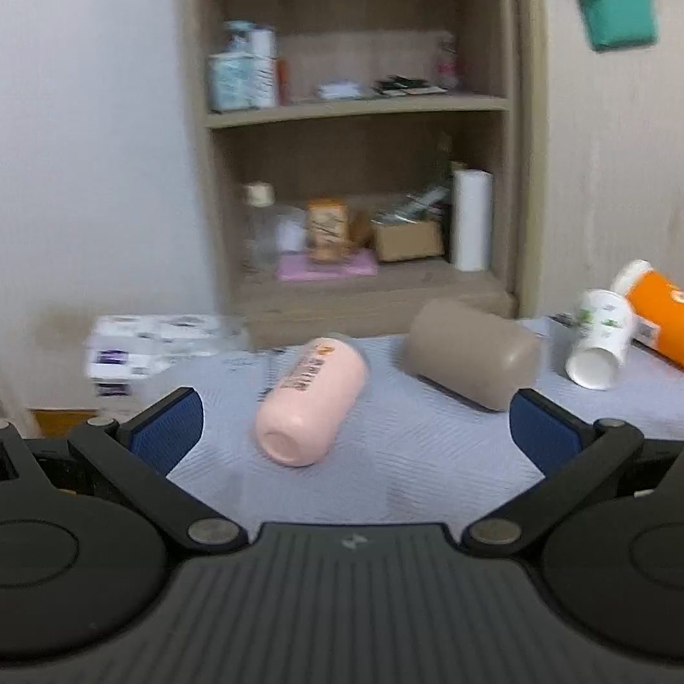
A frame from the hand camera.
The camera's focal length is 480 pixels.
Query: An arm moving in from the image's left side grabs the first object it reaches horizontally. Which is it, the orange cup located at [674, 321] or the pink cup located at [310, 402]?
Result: the pink cup
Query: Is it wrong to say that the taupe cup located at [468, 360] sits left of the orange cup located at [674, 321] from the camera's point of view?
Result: no
